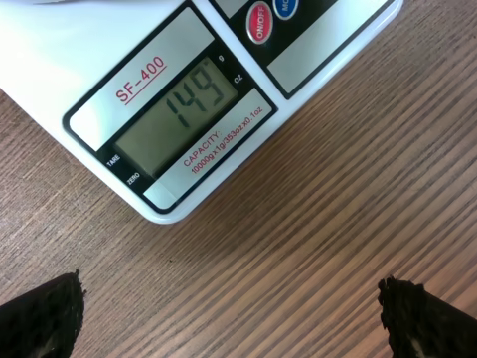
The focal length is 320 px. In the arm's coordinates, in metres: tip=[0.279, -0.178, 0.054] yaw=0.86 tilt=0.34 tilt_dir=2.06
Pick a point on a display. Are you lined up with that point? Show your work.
Display: pixel (174, 120)
Where the gripper would land: (221, 227)
Gap right in the picture: about -0.021 m
Gap up in the picture: about 0.050 m
Picture right, in the arm's axes = (cos(yaw), sin(yaw)) = (cos(0.86), sin(0.86)) = (0.652, 0.758)
Picture up, in the arm's axes = (-sin(yaw), cos(yaw)) = (-0.758, 0.652)
Move = gap right * picture right + gap up * picture up = -0.021 * (0.652, 0.758) + 0.050 * (-0.758, 0.652) = (-0.052, 0.017) m
New position = tip + move = (0.279, -0.178) + (-0.052, 0.017) = (0.227, -0.161) m
Length of the move = sqrt((-0.052)^2 + 0.017^2) = 0.055 m
Lined up (within 0.02 m)? 0.055 >= 0.02, so no
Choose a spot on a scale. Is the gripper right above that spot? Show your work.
Scale: pixel (161, 83)
Where the gripper would land: (221, 227)
Gap right in the picture: about -0.026 m
Gap up in the picture: about 0.065 m
Picture right, in the arm's axes = (cos(yaw), sin(yaw)) = (cos(0.86), sin(0.86)) = (0.652, 0.758)
Picture up, in the arm's axes = (-sin(yaw), cos(yaw)) = (-0.758, 0.652)
Move = gap right * picture right + gap up * picture up = -0.026 * (0.652, 0.758) + 0.065 * (-0.758, 0.652) = (-0.066, 0.023) m
New position = tip + move = (0.279, -0.178) + (-0.066, 0.023) = (0.213, -0.155) m
Length of the move = sqrt((-0.066)^2 + 0.023^2) = 0.070 m
Lined up (within 0.02 m)? 0.070 >= 0.02, so no
